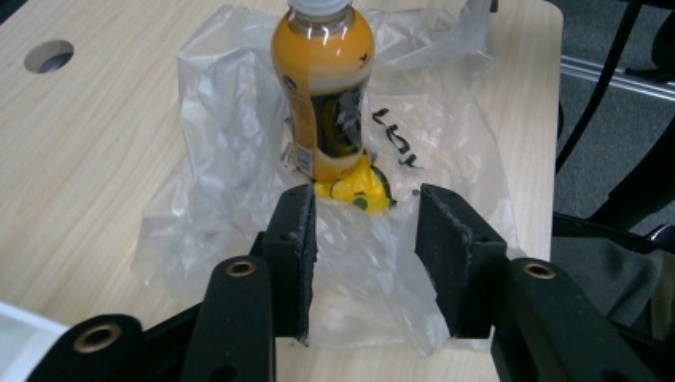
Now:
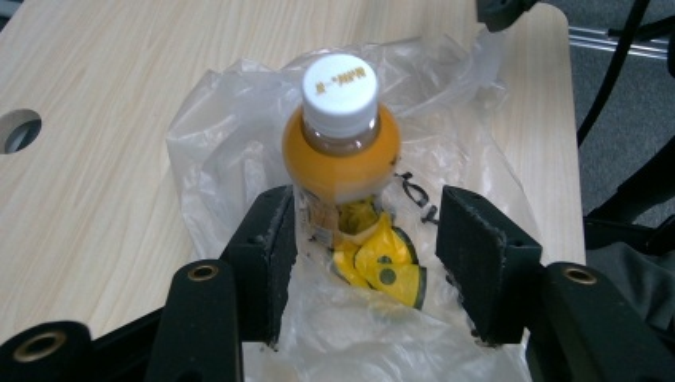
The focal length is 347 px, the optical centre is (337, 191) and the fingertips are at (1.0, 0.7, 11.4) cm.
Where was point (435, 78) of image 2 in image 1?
[428, 42]
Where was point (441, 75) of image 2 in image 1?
[433, 39]
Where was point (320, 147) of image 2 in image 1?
[301, 32]
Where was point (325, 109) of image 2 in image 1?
out of view
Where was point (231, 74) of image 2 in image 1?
[243, 9]
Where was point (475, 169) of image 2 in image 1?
[456, 125]
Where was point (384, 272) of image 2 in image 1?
[357, 201]
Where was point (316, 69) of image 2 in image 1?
out of view
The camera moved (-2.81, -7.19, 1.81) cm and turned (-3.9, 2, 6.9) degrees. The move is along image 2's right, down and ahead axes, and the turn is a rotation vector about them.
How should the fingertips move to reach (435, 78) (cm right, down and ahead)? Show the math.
Match in image 1: (428, 42)
Lens distortion: small
Without the rotation = (428, 42) rotated by (3.9, -2, -6.9) degrees = (398, 5)
Parallax in y = 5 - 78 = -73 px
Pixels from centre = 5 - 191 = -186 px
Depth = (focal length * move down - pixels from centre * move ahead) / parallax = (347 * (-7.19) - (-186) * 1.81) / (-73) = (-2494.93 - (-336.66)) / (-73) = -2158.27 / (-73) = 29.6 cm
Right of the camera = (x - centre x) * depth / focal length = (435 - 337) * 29.6 / 347 = 8.4 cm
Down from the camera = (y - centre y) * depth / focal length = (78 - 191) * 29.6 / 347 = -9.6 cm
From the fingertips = (right, down, depth) - fingertips = (8.4, -9.6, 29.6) - (1.0, 0.7, 11.4) = (7.4, -10.3, 18.2) cm
Would closing now pinch that exact spot? no
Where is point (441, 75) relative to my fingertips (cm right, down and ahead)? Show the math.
Match in image 1: (433, 39)
Lens distortion: small
Without the rotation = (433, 39) rotated by (3.9, -2, -6.9) degrees = (402, 1)
Parallax in y = 1 - 75 = -74 px
Pixels from centre = 1 - 191 = -190 px
Depth = (focal length * move down - pixels from centre * move ahead) / parallax = (347 * (-7.19) - (-190) * 1.81) / (-74) = (-2494.93 - (-343.9)) / (-74) = -2151.03 / (-74) = 29.1 cm
Right of the camera = (x - centre x) * depth / focal length = (441 - 337) * 29.1 / 347 = 8.7 cm
Down from the camera = (y - centre y) * depth / focal length = (75 - 191) * 29.1 / 347 = -9.7 cm
From the fingertips = (right, down, depth) - fingertips = (8.7, -9.7, 29.1) - (1.0, 0.7, 11.4) = (7.7, -10.4, 17.7) cm
Would closing now pinch that exact spot? no
